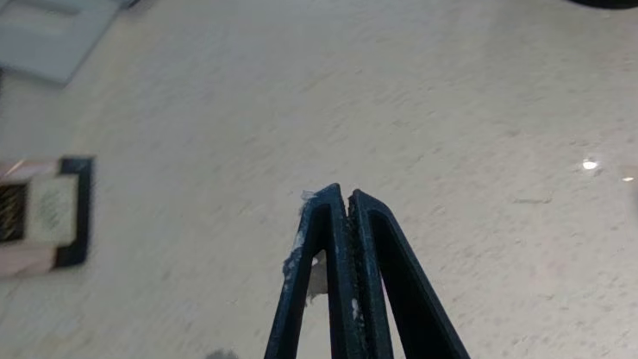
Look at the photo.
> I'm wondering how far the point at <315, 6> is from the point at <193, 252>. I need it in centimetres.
approx. 25 cm
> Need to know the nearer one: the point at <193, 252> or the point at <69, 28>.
the point at <193, 252>
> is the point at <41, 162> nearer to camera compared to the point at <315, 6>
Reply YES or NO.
YES
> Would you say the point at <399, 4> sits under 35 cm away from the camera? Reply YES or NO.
NO
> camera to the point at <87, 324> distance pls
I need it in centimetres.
approx. 33 cm
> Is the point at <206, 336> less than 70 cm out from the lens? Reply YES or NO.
YES
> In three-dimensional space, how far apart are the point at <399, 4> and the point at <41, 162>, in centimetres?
approx. 32 cm
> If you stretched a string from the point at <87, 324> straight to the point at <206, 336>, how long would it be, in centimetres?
approx. 7 cm
